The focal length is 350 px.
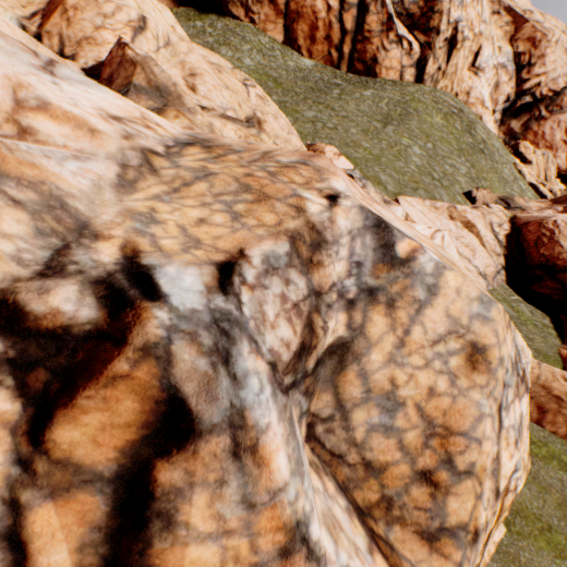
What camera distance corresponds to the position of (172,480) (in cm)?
277

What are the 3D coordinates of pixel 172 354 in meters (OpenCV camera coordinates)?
(-0.92, 0.60, 2.91)

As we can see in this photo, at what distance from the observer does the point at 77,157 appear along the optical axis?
387cm

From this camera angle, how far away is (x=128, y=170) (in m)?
4.27

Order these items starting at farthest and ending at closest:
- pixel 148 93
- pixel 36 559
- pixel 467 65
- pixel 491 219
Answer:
pixel 467 65 > pixel 491 219 > pixel 148 93 > pixel 36 559

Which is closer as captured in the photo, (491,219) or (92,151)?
(92,151)

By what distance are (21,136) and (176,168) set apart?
1.65m

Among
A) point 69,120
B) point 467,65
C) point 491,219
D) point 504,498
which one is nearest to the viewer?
point 69,120

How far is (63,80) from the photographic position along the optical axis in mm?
4643

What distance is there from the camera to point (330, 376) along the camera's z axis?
4527 millimetres

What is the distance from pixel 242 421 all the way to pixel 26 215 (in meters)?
2.71

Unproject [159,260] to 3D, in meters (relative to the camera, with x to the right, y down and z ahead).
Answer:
(-1.21, -0.22, 3.48)

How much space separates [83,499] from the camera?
2859 mm

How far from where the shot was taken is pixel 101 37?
14258mm

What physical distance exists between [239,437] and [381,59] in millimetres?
43748

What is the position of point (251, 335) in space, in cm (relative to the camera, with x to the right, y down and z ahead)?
(-31, 51, 337)

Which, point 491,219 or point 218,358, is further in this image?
point 491,219

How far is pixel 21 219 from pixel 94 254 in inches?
26.0

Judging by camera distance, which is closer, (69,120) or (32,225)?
(32,225)

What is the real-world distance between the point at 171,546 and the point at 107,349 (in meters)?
1.69

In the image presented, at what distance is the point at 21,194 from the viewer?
333 cm

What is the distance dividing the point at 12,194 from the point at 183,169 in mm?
1918

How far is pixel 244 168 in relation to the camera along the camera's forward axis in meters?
4.86
